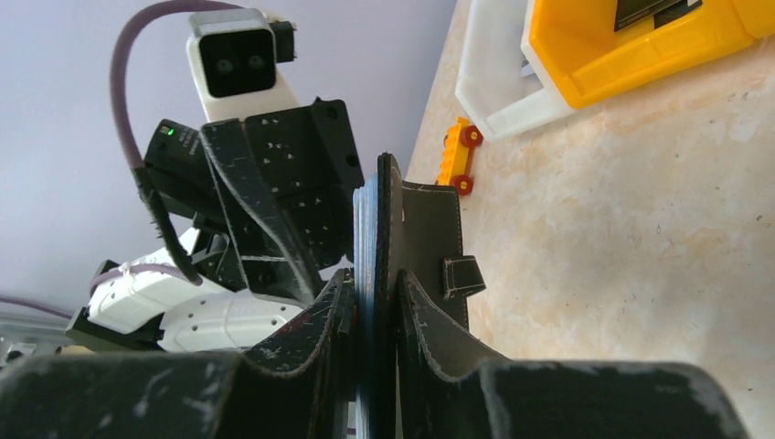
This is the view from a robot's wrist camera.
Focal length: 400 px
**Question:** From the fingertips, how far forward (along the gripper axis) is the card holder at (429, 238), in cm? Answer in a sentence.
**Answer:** The axial distance from the jaws to the card holder at (429, 238) is 2.6 centimeters.

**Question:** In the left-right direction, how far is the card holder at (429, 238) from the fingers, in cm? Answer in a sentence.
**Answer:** The side-to-side move that centers the gripper on the card holder at (429, 238) is 2.3 centimeters right.

